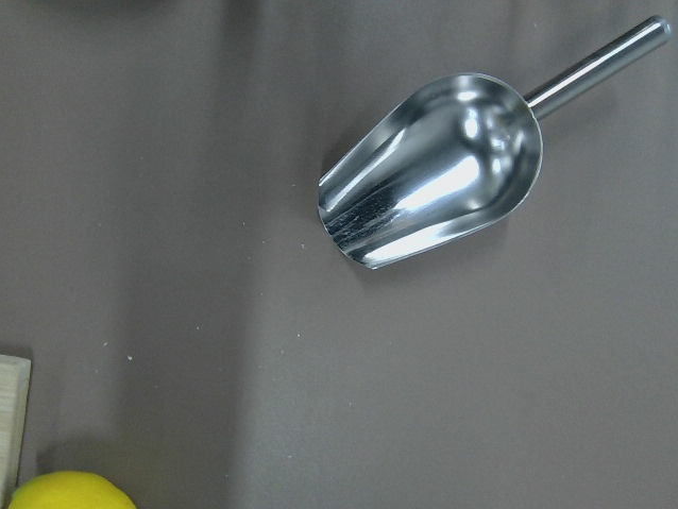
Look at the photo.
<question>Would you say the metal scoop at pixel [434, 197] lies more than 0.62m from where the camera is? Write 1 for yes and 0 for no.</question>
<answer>0</answer>
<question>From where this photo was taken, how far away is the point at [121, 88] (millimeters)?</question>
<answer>339mm, roughly.</answer>
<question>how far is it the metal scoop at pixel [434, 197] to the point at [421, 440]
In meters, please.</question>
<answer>roughly 0.174m</answer>
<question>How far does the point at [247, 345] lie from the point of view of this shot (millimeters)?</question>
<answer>Its depth is about 347mm.</answer>
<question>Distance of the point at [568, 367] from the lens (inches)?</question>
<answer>Roughly 13.9in from the viewpoint.</answer>
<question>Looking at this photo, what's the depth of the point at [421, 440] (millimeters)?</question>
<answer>The depth is 353mm.</answer>
